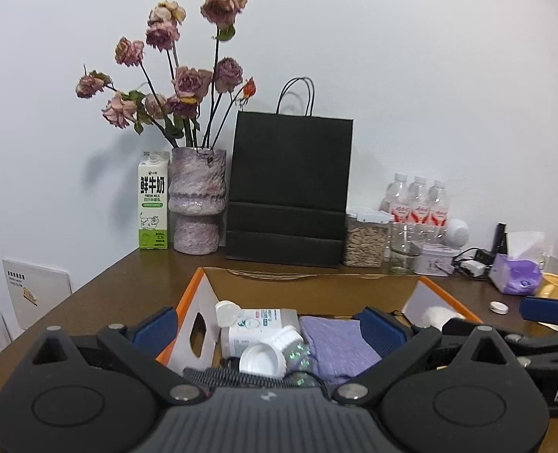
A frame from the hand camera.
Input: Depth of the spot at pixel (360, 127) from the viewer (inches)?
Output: 26.5 inches from the camera.
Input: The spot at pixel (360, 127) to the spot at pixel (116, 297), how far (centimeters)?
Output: I get 64.8 centimeters.
